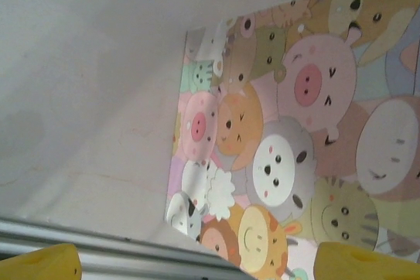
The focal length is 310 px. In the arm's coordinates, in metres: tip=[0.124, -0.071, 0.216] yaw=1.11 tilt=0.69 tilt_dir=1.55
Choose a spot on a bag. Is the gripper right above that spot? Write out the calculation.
Bag: pixel (308, 138)
Going straight down, the gripper lands at: (51, 154)
Gap right in the image ~ 0.119 m
Gap up in the image ~ 0.021 m
Image right, in the arm's axes = (cos(yaw), sin(yaw)) = (cos(1.11), sin(1.11)) = (0.445, 0.896)
Image up, in the arm's axes = (-sin(yaw), cos(yaw)) = (-0.896, 0.445)
Move = gap right * image right + gap up * image up = 0.119 * (0.445, 0.896) + 0.021 * (-0.896, 0.445) = (0.034, 0.116) m
Target = tip + move = (0.124, -0.071) + (0.034, 0.116) = (0.158, 0.045) m
Length of the move = sqrt(0.034**2 + 0.116**2) = 0.121 m
Lined up (within 0.02 m)? 0.121 >= 0.02, so no
